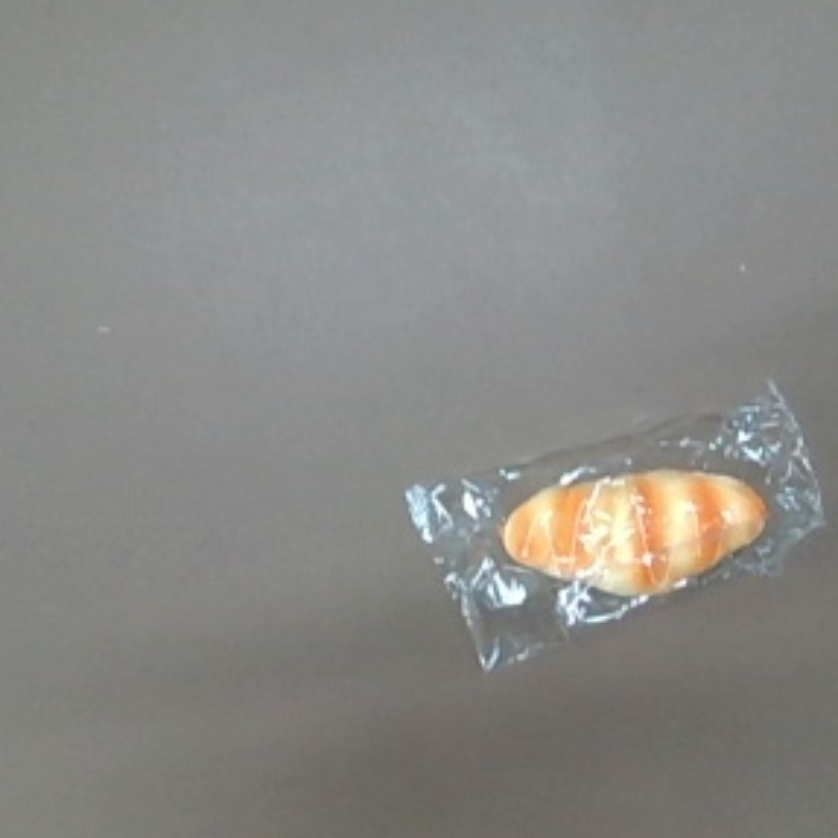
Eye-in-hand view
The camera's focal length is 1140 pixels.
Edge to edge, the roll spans 65mm.
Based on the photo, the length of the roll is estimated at 137mm.
